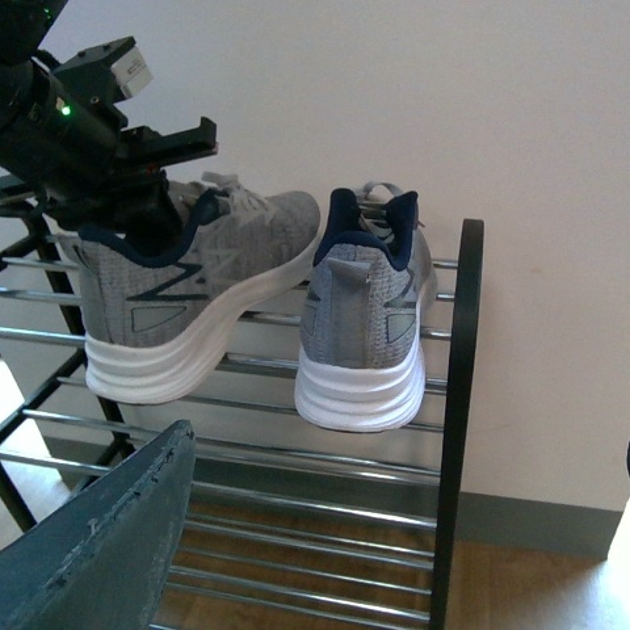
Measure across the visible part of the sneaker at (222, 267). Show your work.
Physical span ≈ 17.7 cm
Opposite edges: (85, 334), (319, 221)
Span in the image = √((319 − 85)² + (334 − 221)²) = 260 px
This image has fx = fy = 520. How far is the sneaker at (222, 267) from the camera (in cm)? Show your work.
Depth = focal length × physical span ÷ span in the image = 520 × 17.7 ÷ 260 = 35.4 cm
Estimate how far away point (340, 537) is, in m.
0.84
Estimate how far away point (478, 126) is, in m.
0.49
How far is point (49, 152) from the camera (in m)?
0.26
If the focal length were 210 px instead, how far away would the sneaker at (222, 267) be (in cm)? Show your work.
Depth = focal length × physical span ÷ span in the image = 210 × 17.7 ÷ 260 = 14.3 cm
